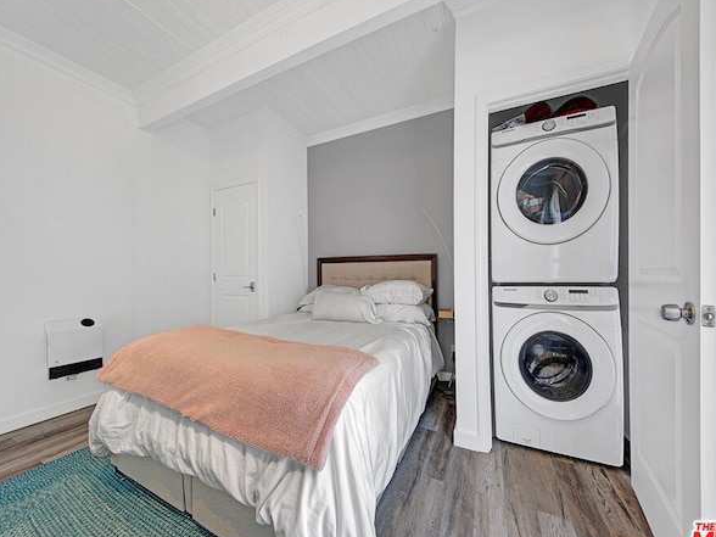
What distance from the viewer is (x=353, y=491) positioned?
0.86 m

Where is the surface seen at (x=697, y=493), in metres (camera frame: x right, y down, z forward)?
(0.95, 0.63, 0.75)

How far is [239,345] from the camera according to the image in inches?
53.8

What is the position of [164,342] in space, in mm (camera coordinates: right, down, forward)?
(-961, 375, 1440)

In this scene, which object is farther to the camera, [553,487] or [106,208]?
[106,208]

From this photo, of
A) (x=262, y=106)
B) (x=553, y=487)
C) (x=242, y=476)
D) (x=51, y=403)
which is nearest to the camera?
(x=242, y=476)

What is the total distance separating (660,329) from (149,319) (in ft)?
12.0

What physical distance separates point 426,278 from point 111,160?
3.05 meters

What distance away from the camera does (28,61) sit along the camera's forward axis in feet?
7.15

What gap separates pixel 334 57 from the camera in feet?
7.26

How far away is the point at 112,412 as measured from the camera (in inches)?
53.5

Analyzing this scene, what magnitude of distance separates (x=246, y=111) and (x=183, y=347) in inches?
103

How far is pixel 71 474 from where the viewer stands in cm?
154

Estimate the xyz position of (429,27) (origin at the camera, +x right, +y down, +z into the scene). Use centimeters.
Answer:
(48, -160, 192)

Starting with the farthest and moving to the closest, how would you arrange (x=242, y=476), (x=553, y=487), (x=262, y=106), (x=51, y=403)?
(x=262, y=106) > (x=51, y=403) > (x=553, y=487) > (x=242, y=476)

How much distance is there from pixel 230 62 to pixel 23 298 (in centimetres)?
228

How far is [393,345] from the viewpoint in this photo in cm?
155

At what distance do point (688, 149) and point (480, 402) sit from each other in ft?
4.79

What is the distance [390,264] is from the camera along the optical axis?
2878 millimetres

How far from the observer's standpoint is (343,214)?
3.22 m

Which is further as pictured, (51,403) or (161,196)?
(161,196)

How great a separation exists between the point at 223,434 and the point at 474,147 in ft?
6.18
